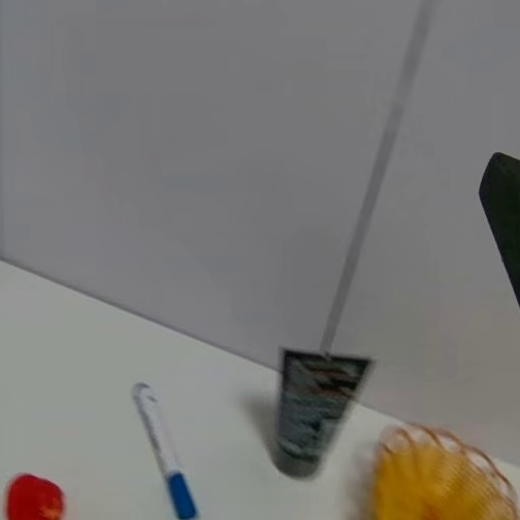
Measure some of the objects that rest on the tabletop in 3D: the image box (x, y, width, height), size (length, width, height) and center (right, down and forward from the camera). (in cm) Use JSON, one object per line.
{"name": "black tube", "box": [275, 349, 97, 129], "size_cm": [7.0, 2.8, 12.2], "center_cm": [4.1, 14.0, 59.4]}

